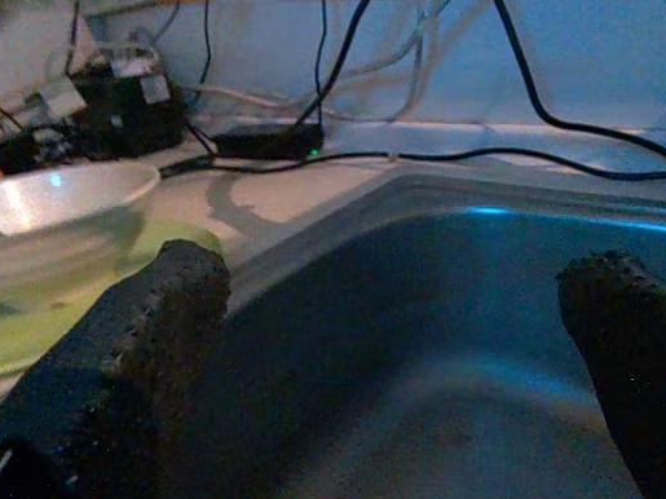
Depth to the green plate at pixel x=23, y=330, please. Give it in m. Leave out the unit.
0.308
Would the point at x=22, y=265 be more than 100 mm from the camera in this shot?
yes
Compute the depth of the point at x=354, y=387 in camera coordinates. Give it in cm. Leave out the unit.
41.5
